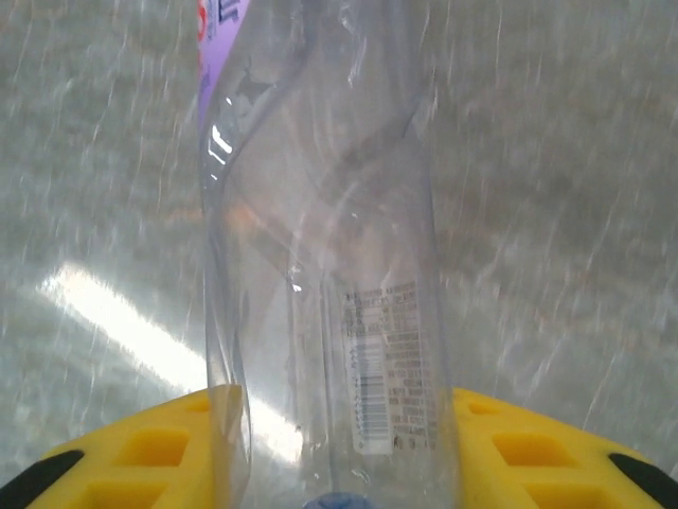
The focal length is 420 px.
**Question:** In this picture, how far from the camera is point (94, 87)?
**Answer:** Around 6.1in.

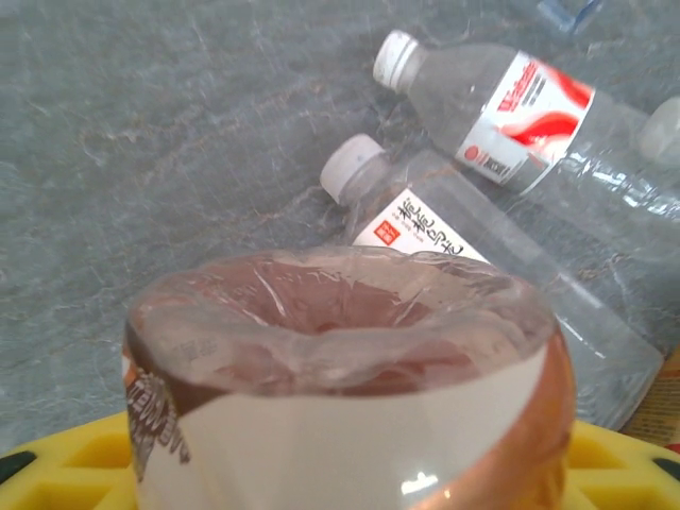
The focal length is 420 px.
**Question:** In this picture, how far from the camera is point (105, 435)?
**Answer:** Around 2.8in.

